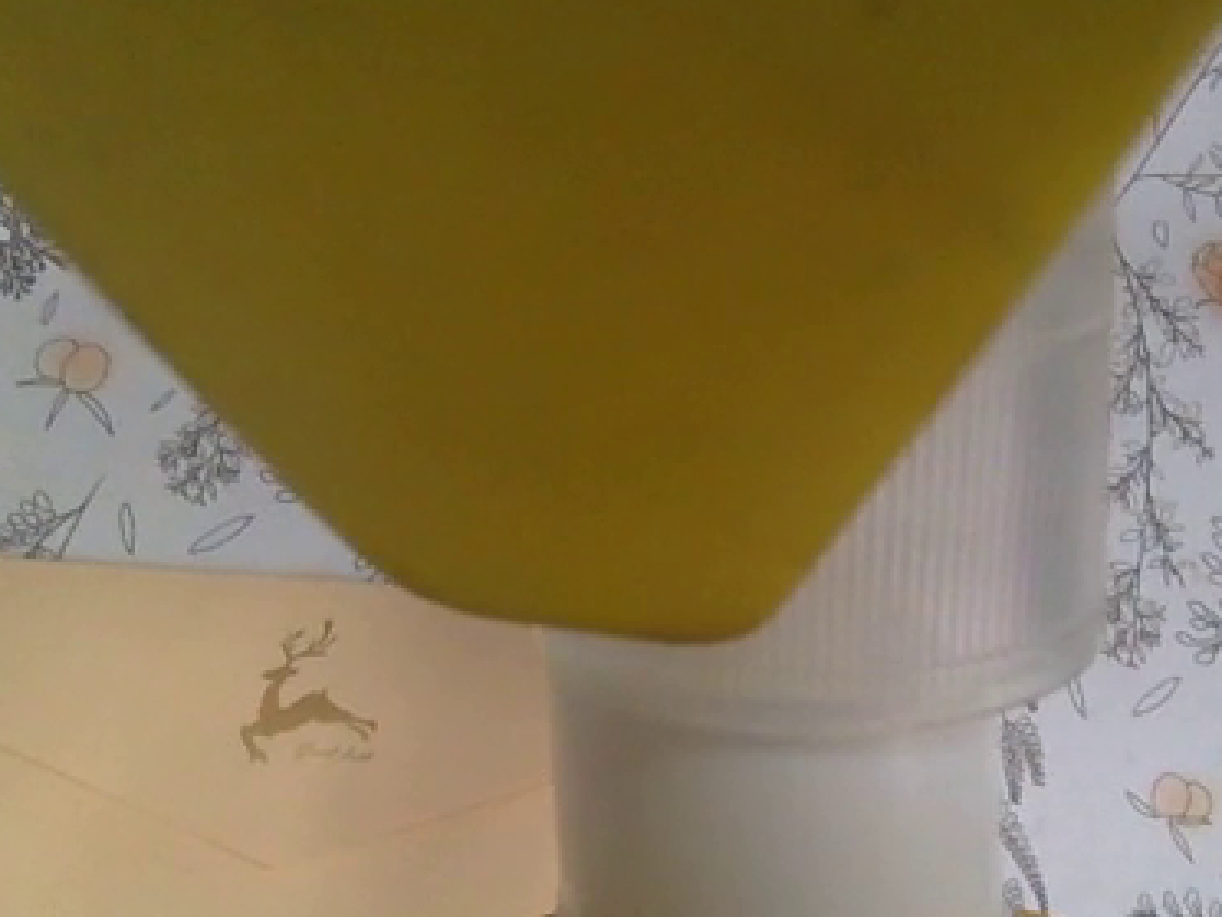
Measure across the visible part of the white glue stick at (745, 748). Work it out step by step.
Actual size ≈ 2.2 cm
Edge pixels: (552, 741), (999, 758)
Size in the image = sqrt((999 - 552)^2 + (758 - 741)^2) = 447 px
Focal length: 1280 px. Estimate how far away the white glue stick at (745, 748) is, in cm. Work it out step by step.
Distance = focal length * actual size / size in the image = 1280 * 2.2 / 447 = 6.3 cm
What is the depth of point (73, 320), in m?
0.272
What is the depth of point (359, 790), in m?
0.249
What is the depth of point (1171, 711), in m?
0.281
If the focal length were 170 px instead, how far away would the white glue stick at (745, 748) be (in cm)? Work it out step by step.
Distance = focal length * actual size / size in the image = 170 * 2.2 / 447 = 0.8 cm
